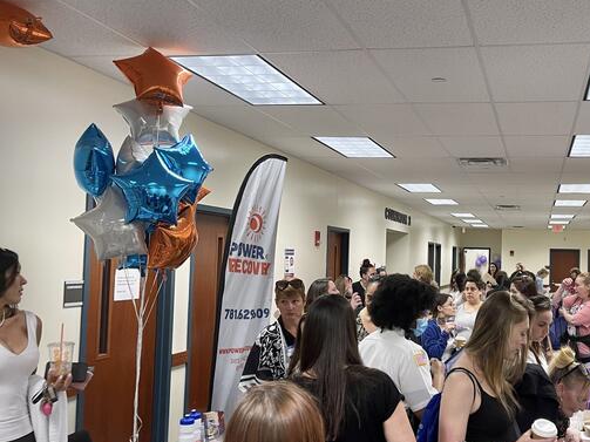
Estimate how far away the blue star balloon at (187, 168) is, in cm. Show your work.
Opposite edges: (166, 147), (192, 201)
Real size ≈ 30.8 cm
Size in the image = sqrt((192 - 166)^2 + (201 - 147)^2) = 60 px
Focal length ≈ 580 px
Distance from the camera = focal length * real size / size in the image = 580 * 30.8 / 60 = 297.7 cm
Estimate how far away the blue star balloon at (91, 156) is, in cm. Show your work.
Opposite edges: (86, 128), (101, 195)
Real size ≈ 33.2 cm
Size in the image = sqrt((101 - 86)^2 + (195 - 128)^2) = 69 px
Distance from the camera = focal length * real size / size in the image = 580 * 33.2 / 69 = 279.1 cm
